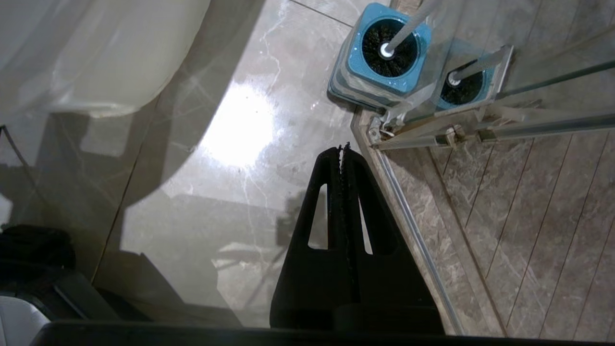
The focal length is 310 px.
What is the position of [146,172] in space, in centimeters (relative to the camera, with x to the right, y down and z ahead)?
(-28.2, -0.2, 54.4)

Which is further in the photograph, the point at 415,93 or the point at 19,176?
the point at 19,176

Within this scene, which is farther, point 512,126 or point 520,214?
point 520,214

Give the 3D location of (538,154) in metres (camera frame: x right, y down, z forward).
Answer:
(0.481, -0.038, 0.626)

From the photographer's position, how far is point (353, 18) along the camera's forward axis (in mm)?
584

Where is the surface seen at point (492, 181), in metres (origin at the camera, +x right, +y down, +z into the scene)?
(0.376, 0.017, 0.612)

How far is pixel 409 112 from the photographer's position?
43.5cm

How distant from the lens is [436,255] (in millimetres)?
573

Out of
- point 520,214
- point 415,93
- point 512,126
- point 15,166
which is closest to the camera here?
point 512,126

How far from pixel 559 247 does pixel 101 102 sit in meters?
0.90

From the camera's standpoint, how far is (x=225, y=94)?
0.56 meters

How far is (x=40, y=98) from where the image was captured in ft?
0.95

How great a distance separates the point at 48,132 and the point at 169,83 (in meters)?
0.22

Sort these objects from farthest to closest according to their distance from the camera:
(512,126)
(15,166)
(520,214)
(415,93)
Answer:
(520,214) > (15,166) > (415,93) > (512,126)

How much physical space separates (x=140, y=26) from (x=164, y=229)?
0.33m

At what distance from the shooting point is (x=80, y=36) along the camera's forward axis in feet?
0.90

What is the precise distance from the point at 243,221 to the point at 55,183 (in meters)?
0.32

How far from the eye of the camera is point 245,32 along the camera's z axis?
55.9 centimetres

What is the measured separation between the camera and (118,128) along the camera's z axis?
1.757 feet

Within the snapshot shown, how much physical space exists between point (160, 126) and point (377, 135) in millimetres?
383

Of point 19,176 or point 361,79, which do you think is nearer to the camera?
point 361,79

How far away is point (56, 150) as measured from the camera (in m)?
0.52

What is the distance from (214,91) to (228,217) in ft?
0.75
